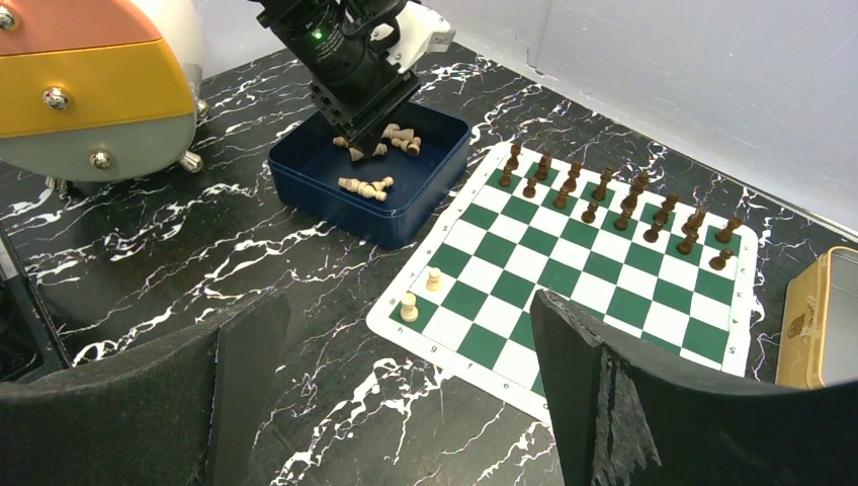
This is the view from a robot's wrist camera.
How far must the jaws travel forward to reach the level of the small cream pawn at pixel (409, 301)? Use metres. Answer in a sentence. Along the tool axis, the small cream pawn at pixel (409, 301) sits beyond the tool tip by 0.141 m.
